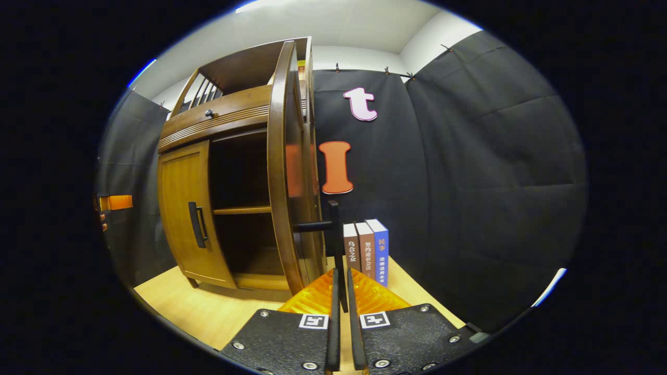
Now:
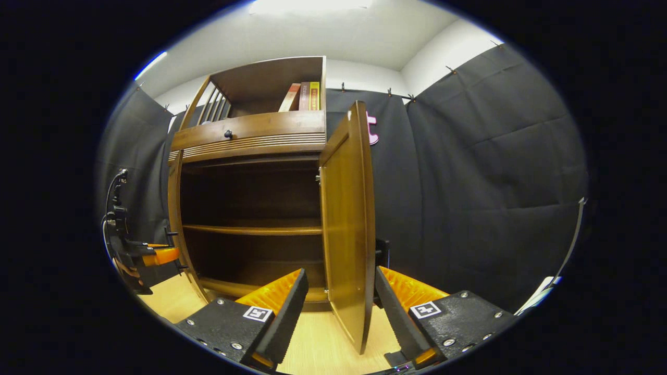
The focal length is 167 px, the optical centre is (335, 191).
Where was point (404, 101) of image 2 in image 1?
[403, 79]
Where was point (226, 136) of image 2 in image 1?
[207, 115]
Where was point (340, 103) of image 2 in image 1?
[335, 83]
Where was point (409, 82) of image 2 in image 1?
[408, 62]
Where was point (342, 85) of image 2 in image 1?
[336, 66]
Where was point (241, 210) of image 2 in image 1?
[234, 194]
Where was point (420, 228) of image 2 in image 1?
[427, 210]
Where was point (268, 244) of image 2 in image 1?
[263, 229]
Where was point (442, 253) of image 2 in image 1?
[451, 237]
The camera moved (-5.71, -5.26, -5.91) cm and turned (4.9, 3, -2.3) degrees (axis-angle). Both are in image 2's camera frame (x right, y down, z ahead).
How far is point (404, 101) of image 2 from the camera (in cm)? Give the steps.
Same point in image 1: (403, 79)
Lens distortion: too large to triangulate
Depth ≈ 118.2 cm
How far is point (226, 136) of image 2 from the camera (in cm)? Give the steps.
Same point in image 1: (207, 115)
Lens distortion: too large to triangulate
Depth ≈ 38.7 cm
